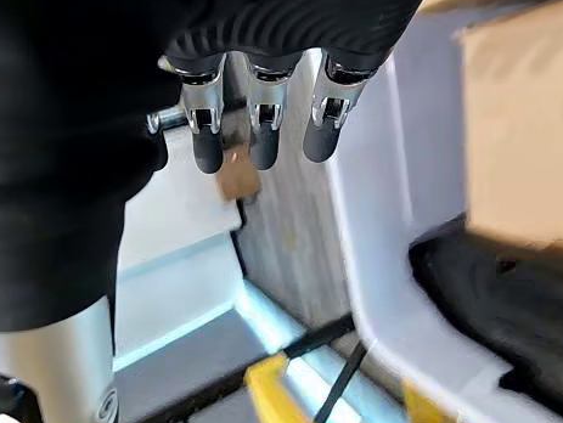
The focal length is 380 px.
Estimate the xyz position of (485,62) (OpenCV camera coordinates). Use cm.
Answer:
(15.9, -11.7, 32.4)

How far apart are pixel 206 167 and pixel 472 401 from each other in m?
0.369

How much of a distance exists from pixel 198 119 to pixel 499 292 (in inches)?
14.17

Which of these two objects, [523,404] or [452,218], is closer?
[523,404]

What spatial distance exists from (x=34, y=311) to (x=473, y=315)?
1.489 ft

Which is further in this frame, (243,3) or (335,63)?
(335,63)

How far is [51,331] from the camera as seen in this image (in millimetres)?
61

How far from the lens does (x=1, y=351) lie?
6.0cm

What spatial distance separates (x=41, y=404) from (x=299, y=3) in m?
0.088

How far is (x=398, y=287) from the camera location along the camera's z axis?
467mm

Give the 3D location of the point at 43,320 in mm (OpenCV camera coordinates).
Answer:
(-39, 18, 60)

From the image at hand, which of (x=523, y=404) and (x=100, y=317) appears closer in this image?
(x=100, y=317)

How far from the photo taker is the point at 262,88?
0.487 feet

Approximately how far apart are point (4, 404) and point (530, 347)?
0.436m

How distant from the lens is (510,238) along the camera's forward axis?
1.206 ft

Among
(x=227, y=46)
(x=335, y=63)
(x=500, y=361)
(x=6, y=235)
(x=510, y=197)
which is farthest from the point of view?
(x=500, y=361)

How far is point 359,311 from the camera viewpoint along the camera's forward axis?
0.467m

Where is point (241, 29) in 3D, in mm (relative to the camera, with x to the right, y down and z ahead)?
(-8, -36, 76)

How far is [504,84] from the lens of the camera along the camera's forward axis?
1.049 ft

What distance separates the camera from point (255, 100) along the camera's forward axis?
0.513ft

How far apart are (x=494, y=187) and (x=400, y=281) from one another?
154 mm

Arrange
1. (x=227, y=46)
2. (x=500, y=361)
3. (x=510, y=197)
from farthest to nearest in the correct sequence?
(x=500, y=361)
(x=510, y=197)
(x=227, y=46)

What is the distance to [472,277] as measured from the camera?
0.417m
